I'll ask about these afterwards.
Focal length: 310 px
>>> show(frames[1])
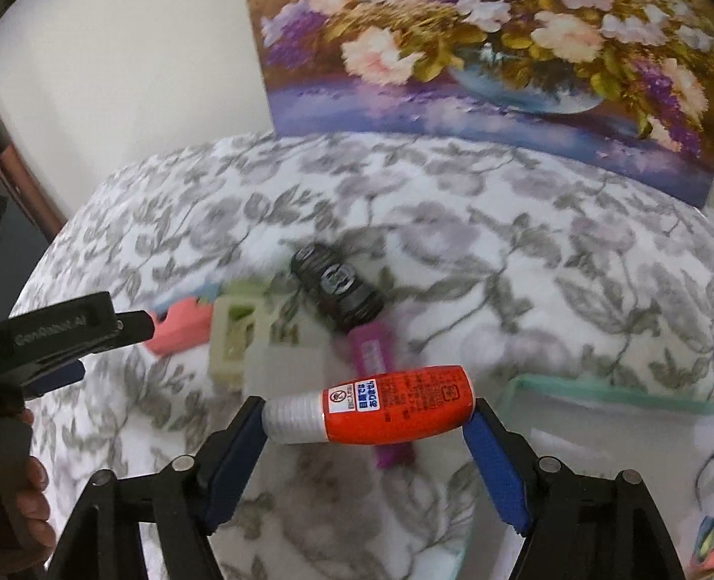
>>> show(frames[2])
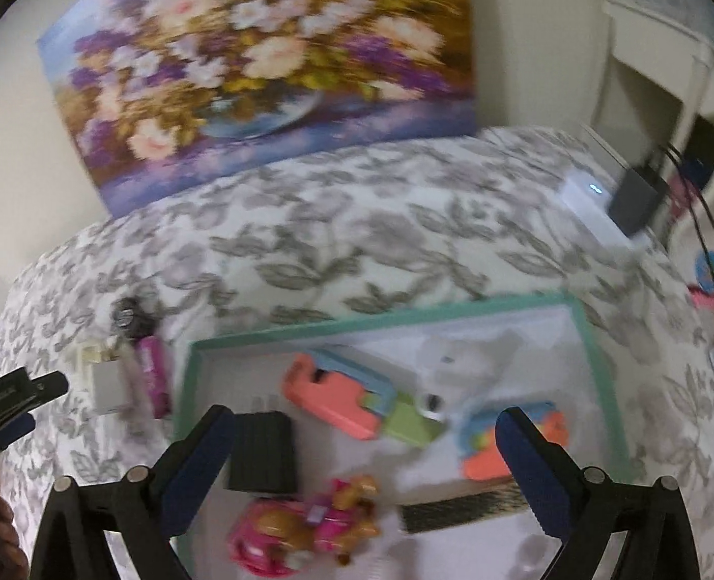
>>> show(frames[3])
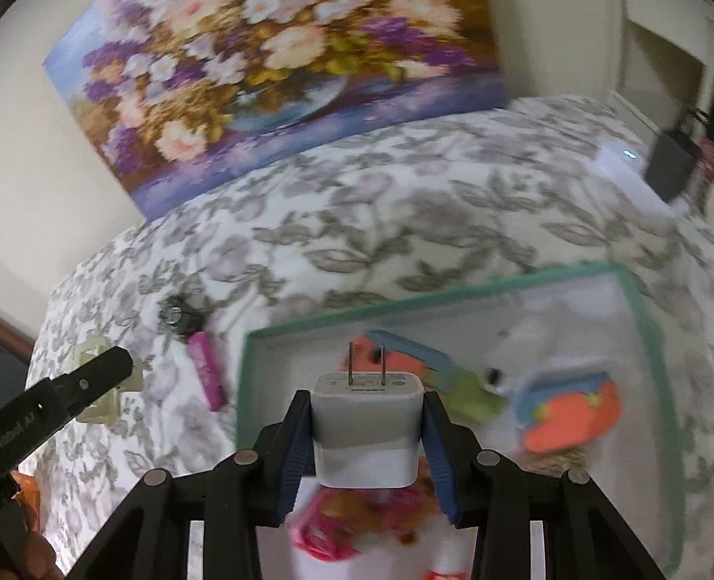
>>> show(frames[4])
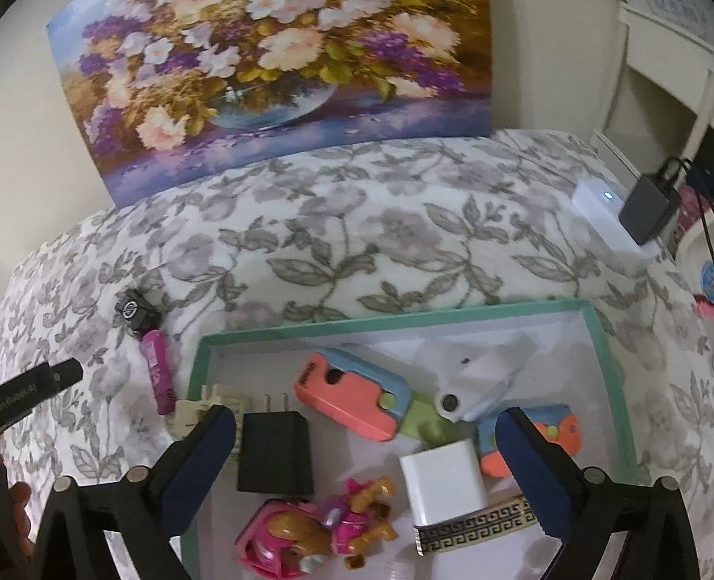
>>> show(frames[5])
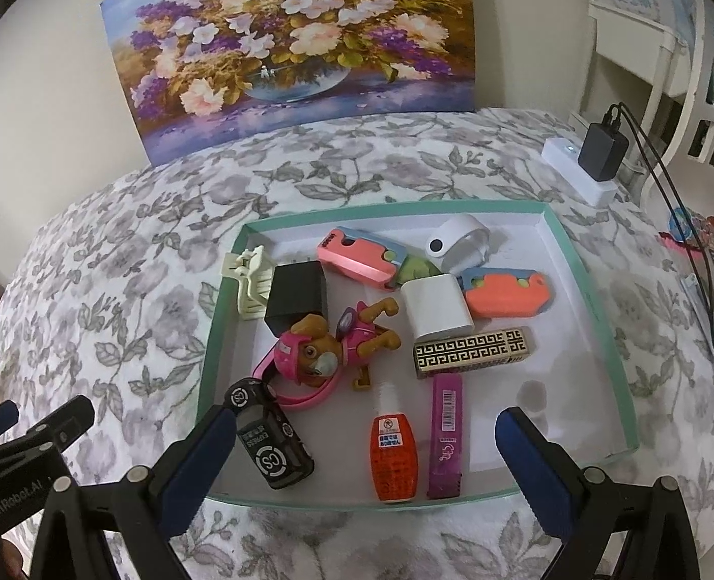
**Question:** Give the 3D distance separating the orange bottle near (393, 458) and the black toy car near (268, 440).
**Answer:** ~72 millimeters

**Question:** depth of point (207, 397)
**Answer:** ~188 millimeters

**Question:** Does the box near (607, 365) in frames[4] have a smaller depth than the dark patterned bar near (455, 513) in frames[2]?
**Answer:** nope

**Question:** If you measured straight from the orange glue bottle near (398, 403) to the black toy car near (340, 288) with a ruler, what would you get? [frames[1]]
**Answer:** ~88 millimeters

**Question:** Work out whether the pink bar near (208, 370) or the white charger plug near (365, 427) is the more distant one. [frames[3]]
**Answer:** the pink bar

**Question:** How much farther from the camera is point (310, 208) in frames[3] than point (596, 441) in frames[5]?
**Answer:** 169 millimeters

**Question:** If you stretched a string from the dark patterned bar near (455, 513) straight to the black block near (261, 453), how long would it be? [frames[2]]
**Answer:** ~118 millimeters

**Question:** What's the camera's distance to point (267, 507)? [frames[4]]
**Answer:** ~143 millimeters

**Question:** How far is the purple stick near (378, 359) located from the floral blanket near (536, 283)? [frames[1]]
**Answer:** ~118 millimeters

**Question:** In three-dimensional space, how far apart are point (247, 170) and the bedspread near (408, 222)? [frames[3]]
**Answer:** ~268 millimeters

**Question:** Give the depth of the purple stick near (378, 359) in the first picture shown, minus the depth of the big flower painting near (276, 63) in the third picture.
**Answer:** -135 millimeters

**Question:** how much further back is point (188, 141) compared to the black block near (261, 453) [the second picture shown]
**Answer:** ~191 millimeters

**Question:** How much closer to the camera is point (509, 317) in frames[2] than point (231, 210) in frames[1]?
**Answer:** 82 millimeters

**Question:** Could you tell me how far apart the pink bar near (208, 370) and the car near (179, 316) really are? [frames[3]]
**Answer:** ~64 millimeters

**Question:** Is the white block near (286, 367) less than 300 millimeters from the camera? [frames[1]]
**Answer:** yep

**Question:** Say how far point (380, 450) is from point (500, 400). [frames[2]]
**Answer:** ~86 millimeters

